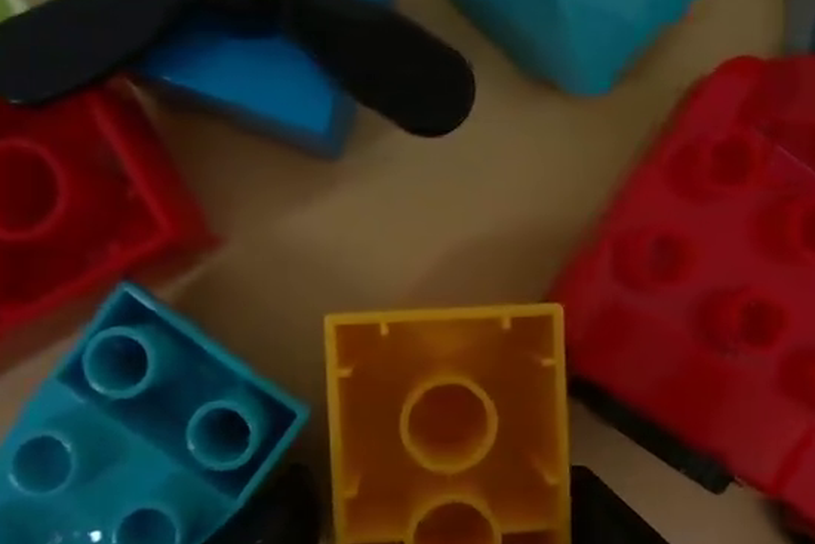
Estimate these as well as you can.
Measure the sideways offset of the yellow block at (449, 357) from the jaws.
right by 0.2 centimetres
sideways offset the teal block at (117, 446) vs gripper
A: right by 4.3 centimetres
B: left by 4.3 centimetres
B
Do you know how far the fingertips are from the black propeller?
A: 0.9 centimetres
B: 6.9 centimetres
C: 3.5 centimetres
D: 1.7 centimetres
B
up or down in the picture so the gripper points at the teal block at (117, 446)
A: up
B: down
A
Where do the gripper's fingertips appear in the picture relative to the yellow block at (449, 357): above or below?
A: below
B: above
A
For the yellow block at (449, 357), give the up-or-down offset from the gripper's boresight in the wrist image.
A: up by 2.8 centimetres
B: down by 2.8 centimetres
A
